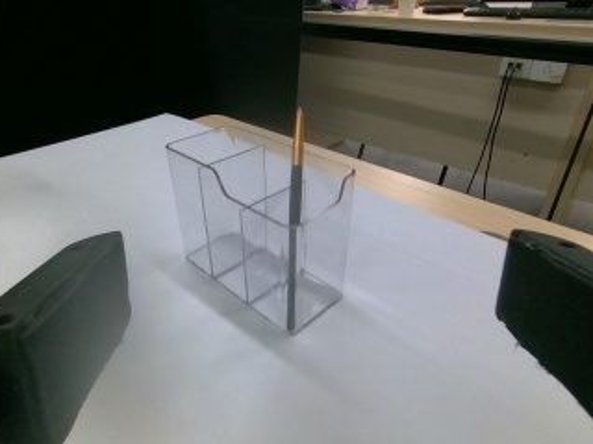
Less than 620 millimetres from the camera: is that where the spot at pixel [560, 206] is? Nope.
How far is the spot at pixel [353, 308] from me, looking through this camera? 286 millimetres.
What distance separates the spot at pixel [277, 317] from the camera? 263 millimetres.
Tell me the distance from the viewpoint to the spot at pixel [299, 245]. 227 millimetres.
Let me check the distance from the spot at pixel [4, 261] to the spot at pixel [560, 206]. 1518 millimetres.
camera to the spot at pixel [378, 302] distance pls 291 millimetres.
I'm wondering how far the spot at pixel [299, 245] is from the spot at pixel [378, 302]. 97 millimetres.
